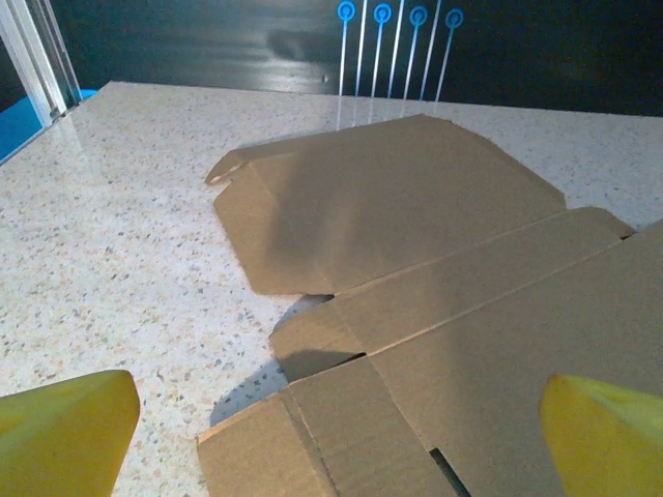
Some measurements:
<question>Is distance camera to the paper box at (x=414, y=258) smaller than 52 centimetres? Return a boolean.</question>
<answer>True</answer>
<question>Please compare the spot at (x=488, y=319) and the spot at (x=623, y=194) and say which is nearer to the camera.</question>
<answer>The spot at (x=488, y=319).</answer>
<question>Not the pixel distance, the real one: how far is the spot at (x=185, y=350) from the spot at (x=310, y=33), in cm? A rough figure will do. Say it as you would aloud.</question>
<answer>Thirty-six centimetres.</answer>
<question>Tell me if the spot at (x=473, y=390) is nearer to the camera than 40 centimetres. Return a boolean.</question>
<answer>True</answer>
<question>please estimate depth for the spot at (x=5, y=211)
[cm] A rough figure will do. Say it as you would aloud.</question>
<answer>Twenty-seven centimetres.</answer>
